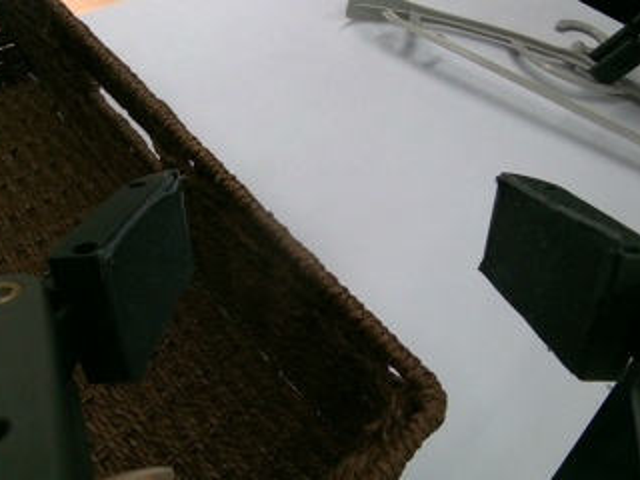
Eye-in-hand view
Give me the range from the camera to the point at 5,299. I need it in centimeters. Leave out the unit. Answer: 7.0
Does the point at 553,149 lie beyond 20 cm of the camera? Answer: Yes
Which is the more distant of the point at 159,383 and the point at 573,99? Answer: point at 573,99
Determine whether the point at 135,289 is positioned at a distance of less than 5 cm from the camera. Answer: No
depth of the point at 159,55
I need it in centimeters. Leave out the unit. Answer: 36.7
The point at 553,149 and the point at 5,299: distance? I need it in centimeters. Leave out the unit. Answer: 39.8
